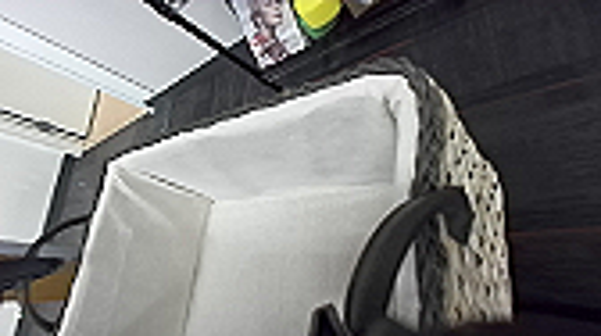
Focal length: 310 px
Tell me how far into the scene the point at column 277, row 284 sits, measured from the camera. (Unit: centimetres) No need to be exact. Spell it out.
thirty-three centimetres

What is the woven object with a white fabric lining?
A basket

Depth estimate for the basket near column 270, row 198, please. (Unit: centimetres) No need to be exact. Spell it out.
thirty-seven centimetres

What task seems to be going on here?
Possibly handling a lined basket

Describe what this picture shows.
An empty woven basket with a white cloth lining and a dark rim sits on a dark wooden surface, with dark curved gripper-like parts in front of it and a colorful printed item and a yellow-green object near the top.

